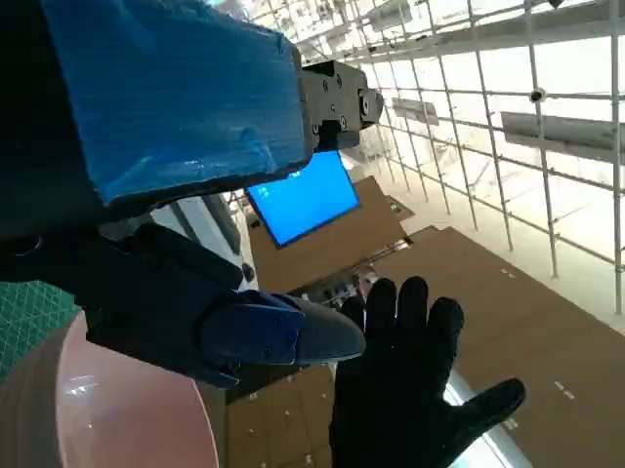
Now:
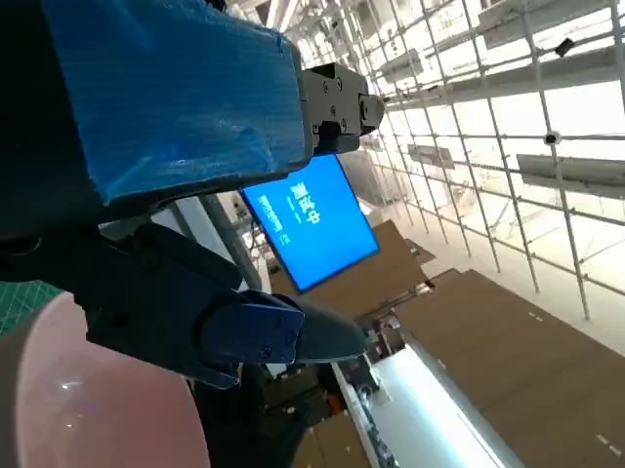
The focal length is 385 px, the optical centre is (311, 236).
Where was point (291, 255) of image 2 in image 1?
[271, 210]
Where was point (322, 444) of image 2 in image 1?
[300, 392]
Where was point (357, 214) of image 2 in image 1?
[340, 169]
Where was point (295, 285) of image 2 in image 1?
[274, 240]
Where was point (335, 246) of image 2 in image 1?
[316, 201]
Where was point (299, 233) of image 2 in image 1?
[280, 189]
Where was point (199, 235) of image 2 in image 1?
hidden
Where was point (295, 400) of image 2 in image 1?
hidden
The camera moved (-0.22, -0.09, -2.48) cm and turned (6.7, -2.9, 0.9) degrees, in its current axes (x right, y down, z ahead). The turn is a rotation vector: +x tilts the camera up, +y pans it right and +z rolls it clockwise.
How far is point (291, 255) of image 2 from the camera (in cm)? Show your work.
Match in image 1: (271, 210)
Lens distortion: small
Without the rotation = (271, 210) rotated by (-6.7, 2.9, -0.9) degrees = (291, 256)
Parallax in y = 256 - 255 = 1 px, too small to triangulate
Depth by eye ≈ 135.9 cm
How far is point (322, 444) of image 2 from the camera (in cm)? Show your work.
Match in image 1: (300, 392)
Lens distortion: small
Without the rotation = (300, 392) rotated by (-6.7, 2.9, -0.9) degrees = (322, 447)
Parallax in y = 447 - 444 = 3 px, too small to triangulate
Depth by eye ≈ 242.5 cm
